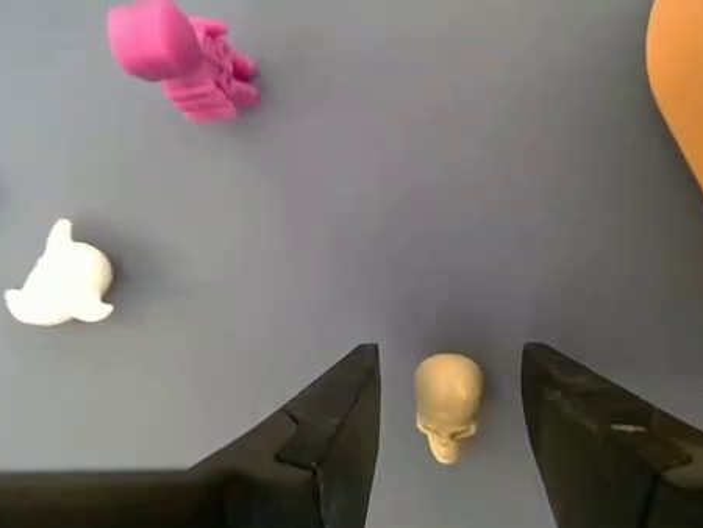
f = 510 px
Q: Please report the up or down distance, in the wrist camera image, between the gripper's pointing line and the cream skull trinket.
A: 0.6 cm down
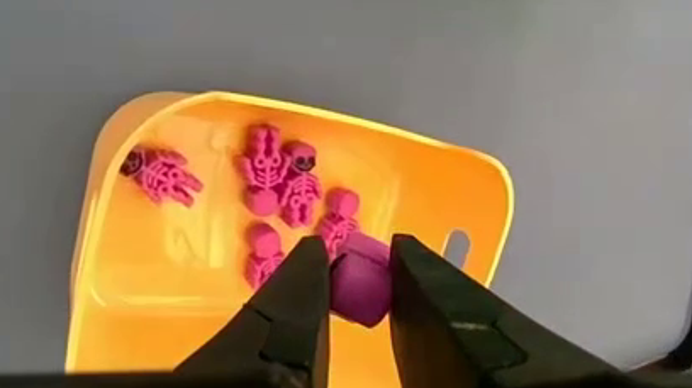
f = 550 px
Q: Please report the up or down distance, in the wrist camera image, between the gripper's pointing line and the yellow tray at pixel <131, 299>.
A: 5.8 cm down
